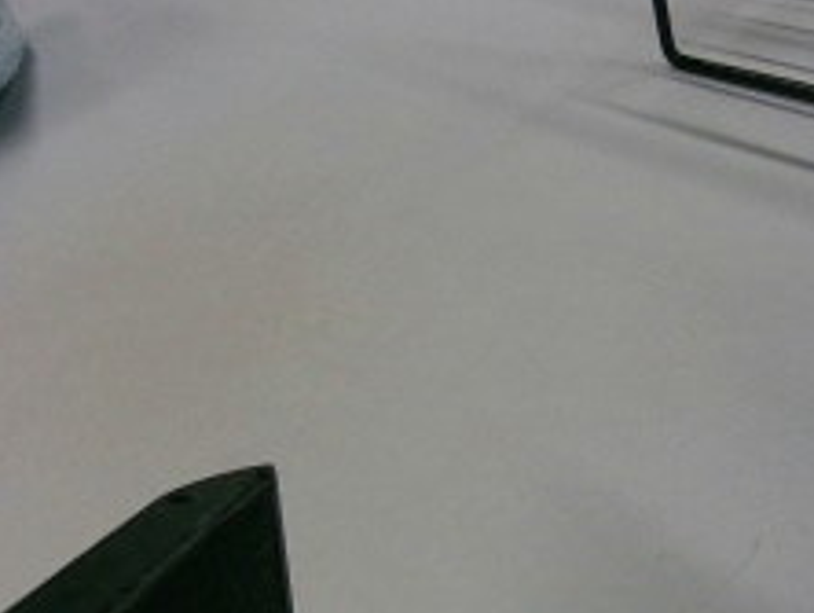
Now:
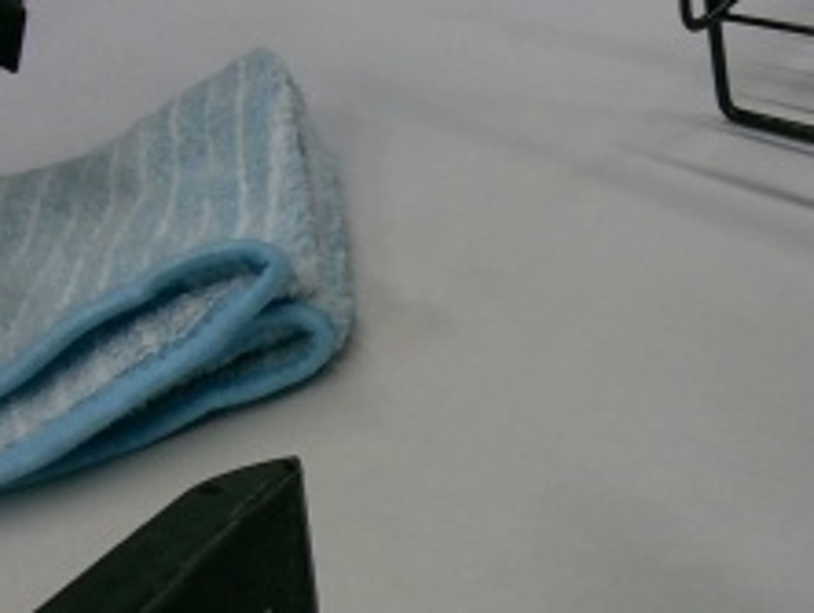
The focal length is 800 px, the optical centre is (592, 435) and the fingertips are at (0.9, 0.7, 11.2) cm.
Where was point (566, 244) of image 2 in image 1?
[506, 187]
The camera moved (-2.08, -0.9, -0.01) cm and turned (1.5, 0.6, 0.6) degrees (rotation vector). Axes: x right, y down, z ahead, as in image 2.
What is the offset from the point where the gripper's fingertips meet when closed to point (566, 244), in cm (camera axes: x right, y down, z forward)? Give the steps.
Same point in image 1: (506, 187)
Lens distortion: small
Corrected for the turn = (506, 187) rotated by (-1.5, -0.6, -0.6) degrees = (496, 210)
Shift in x = 496 − 566 = -70 px
Pixels from centre = 496 − 592 = -96 px
Depth = (focal length × move right − pixels from centre × move ahead) / shift = (800 × (-2.08) − (-96) × (-0.01)) / (-70) = (-1664 − 0.96) / (-70) = -1664.96 / (-70) = 23.8 cm
Right of the camera = (x − centre x) × depth / focal length = (566 − 592) × 23.8 / 800 = -0.8 cm
Down from the camera = (y − centre y) × depth / focal length = (244 − 435) × 23.8 / 800 = -5.7 cm
From the fingertips = (right, down, depth) − fingertips = (-0.8, -5.7, 23.8) − (0.9, 0.7, 11.2) = (-1.7, -6.4, 12.6) cm
Is that point where the fingertips would close? no
